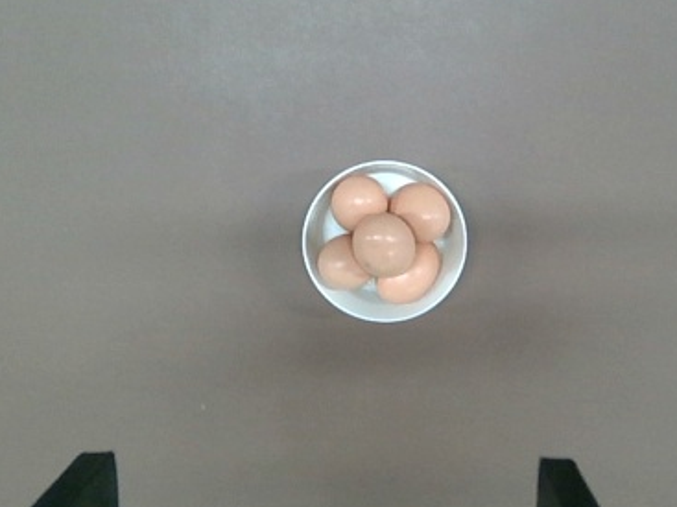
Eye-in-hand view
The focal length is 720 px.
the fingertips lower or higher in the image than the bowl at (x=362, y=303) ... lower
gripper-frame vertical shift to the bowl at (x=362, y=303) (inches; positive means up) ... -2.0
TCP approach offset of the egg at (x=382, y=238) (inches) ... 13.1
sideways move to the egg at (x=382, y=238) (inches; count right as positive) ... 0.6
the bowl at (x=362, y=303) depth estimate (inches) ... 21.0
